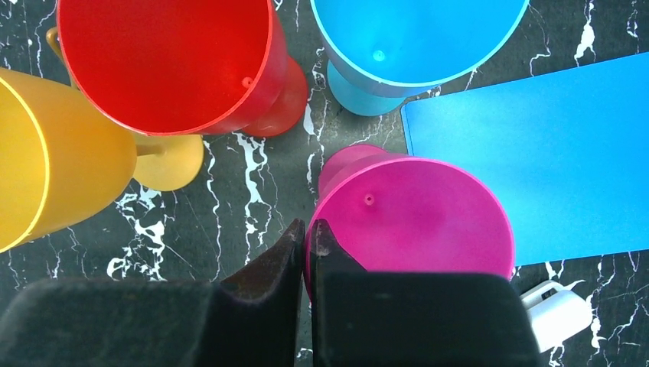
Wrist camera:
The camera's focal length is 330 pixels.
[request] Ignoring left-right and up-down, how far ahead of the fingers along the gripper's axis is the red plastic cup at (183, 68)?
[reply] 0.090 m
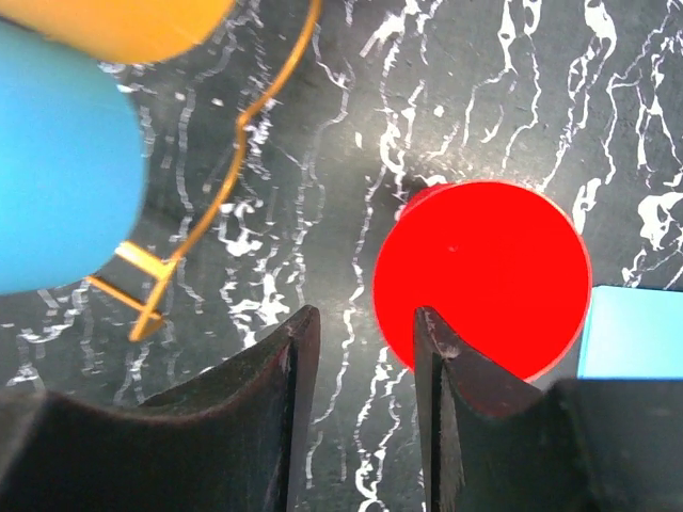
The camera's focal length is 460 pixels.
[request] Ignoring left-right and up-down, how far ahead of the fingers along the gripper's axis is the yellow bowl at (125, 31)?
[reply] 0.046 m
